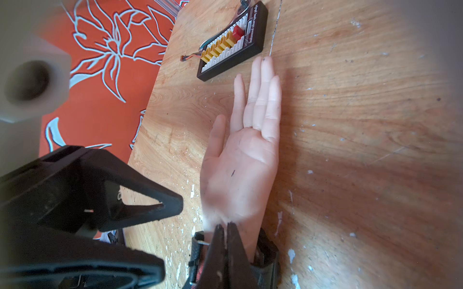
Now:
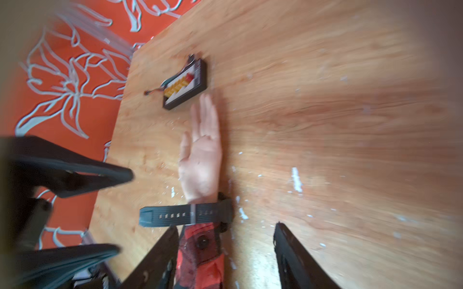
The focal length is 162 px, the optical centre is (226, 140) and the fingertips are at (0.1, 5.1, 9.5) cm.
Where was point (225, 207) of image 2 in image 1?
[271, 277]
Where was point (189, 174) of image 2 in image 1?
[215, 188]
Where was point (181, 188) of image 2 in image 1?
[200, 198]
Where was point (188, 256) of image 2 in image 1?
out of view
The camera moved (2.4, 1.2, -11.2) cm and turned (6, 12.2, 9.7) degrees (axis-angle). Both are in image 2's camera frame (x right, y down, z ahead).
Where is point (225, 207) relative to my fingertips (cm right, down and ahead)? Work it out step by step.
In image 1: (271, 277)
Lens distortion: small
Corrected for the turn = (271, 277) rotated by (-6, -12.2, -9.7) degrees = (263, 293)
Shift in y = 293 - 207 = 86 px
Pixels from centre = 293 - 140 = 153 px
Depth = (focal length × move down - pixels from centre × move ahead) / shift = (162 × 1.2 - 153 × (-11.2)) / 86 = (194.4 - (-1713.6)) / 86 = 1908 / 86 = 22.2 cm
Right of the camera ≈ -0.1 cm
Down from the camera ≈ 8.5 cm
Offset = (right, down, depth) - fingertips = (-0.1, 8.5, 22.2) - (0.1, 5.1, 9.5) = (-0.2, 3.4, 12.7) cm
If I closed now, would that point be between the fingertips? no
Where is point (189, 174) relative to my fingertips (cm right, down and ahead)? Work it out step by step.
In image 1: (215, 188)
Lens distortion: small
Corrected for the turn = (215, 188) rotated by (-6, -12.2, -9.7) degrees = (189, 213)
Shift in y = 213 - 174 = 39 px
Pixels from centre = 213 - 140 = 73 px
Depth = (focal length × move down - pixels from centre × move ahead) / shift = (162 × 1.2 - 73 × (-11.2)) / 39 = (194.4 - (-817.6)) / 39 = 1012 / 39 = 25.9 cm
Right of the camera ≈ -5.9 cm
Down from the camera ≈ 5.0 cm
Offset = (right, down, depth) - fingertips = (-5.9, 5.0, 25.9) - (0.1, 5.1, 9.5) = (-6.0, -0.1, 16.4) cm
If I closed now, would that point be between the fingertips? no
